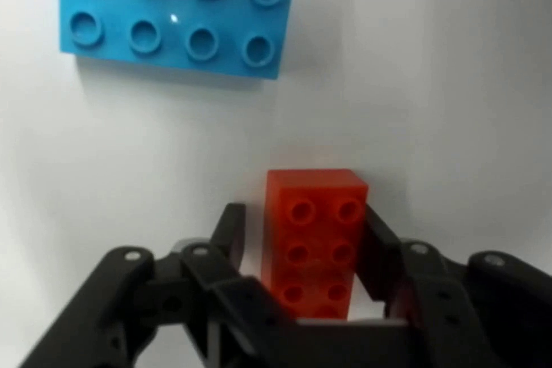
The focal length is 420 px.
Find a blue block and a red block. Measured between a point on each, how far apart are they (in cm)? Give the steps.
Blue block: pixel (216, 36), depth ≈ 12.6 cm
Red block: pixel (314, 197), depth ≈ 14.8 cm
Offset in the image plane ≈ 6.0 cm
Depth offset = 14.8 − 12.6 = 2.2 cm
Total distance = √(offset in the image plane² + depth offset²) = √(6.0² + 2.2²) = 6.4 cm
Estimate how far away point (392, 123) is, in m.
0.161
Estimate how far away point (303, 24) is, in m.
0.147
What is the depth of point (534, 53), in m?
0.155
